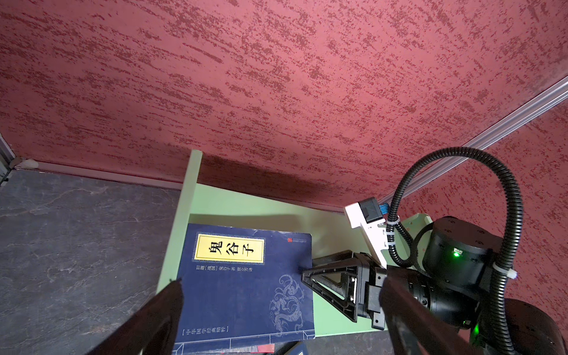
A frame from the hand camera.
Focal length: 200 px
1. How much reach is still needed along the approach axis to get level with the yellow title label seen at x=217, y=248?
~13.5 cm
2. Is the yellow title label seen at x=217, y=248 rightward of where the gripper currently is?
no
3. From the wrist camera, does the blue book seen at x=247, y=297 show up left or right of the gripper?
left
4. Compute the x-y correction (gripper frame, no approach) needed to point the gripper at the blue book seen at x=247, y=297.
4.4 cm left; 15.7 cm down
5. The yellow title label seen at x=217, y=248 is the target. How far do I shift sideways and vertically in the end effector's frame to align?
8.6 cm left; 11.3 cm down
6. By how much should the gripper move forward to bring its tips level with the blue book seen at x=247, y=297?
~10.0 cm
